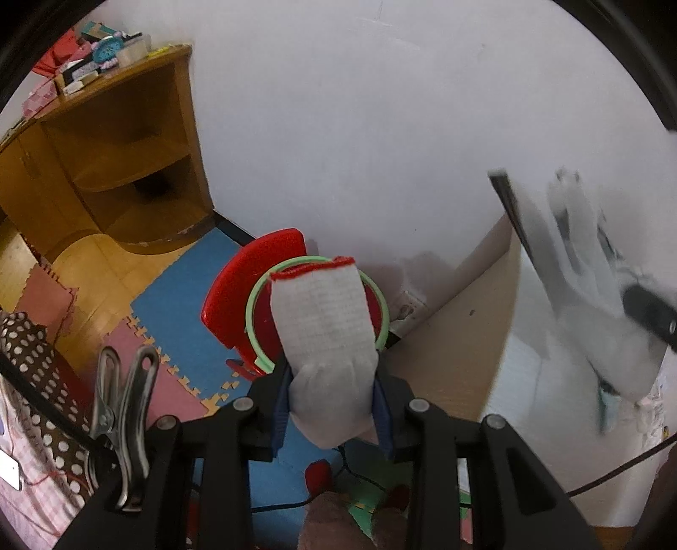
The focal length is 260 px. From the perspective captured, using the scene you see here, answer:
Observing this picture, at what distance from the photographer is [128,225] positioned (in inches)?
33.26

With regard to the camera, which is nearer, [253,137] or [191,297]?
[253,137]

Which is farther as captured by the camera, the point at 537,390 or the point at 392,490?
the point at 392,490

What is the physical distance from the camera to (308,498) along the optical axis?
635 mm

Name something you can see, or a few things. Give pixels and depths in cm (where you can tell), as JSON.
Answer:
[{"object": "red bin", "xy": [372, 304]}, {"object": "white glove", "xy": [324, 334], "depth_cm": 10.1}]

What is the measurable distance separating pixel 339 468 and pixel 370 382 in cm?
81.9

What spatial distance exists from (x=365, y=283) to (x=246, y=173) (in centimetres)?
46.0

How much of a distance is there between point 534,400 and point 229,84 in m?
0.731

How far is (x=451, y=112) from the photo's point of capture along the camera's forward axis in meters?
0.267

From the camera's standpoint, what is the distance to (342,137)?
1.338 ft

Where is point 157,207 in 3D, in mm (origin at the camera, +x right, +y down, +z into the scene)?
(-720, -345, 901)

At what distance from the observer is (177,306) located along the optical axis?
85.5 cm

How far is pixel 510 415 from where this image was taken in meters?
0.141

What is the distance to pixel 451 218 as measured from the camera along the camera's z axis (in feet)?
1.329

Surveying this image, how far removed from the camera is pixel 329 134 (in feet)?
1.370

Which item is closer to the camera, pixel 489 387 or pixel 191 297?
pixel 489 387

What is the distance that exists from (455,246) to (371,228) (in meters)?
0.184

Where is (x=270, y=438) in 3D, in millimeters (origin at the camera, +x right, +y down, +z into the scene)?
(-17, 46, 69)
